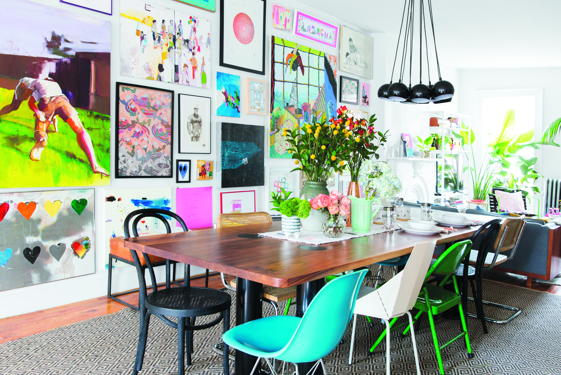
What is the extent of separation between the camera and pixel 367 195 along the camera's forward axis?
9.58ft

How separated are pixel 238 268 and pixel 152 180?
8.57 ft

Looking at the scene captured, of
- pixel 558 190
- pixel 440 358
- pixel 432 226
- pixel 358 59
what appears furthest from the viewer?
pixel 558 190

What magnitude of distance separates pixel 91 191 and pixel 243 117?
1.80 metres

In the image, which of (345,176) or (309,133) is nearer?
(309,133)

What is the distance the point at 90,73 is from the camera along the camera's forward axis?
378cm

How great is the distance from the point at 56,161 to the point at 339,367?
2606 mm

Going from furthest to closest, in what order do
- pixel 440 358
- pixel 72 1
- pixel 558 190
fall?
pixel 558 190
pixel 72 1
pixel 440 358

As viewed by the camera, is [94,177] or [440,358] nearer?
[440,358]

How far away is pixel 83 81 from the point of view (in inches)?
147

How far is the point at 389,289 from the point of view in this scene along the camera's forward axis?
2293 mm

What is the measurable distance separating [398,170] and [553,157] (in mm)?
3476

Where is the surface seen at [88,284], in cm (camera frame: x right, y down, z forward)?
(-161, 82, 391)

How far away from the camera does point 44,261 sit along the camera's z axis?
3.61 meters

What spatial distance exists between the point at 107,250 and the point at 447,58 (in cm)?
666

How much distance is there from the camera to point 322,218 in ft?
9.25

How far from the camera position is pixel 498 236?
3.36 meters

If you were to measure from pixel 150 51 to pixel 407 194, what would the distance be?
461 cm

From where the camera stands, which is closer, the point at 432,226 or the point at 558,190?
the point at 432,226

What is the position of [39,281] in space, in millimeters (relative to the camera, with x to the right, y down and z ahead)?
(-1861, 726, 3589)

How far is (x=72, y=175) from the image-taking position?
3713 mm

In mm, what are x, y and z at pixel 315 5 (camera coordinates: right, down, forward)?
(420, -2182, 5619)

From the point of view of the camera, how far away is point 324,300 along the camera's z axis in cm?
162
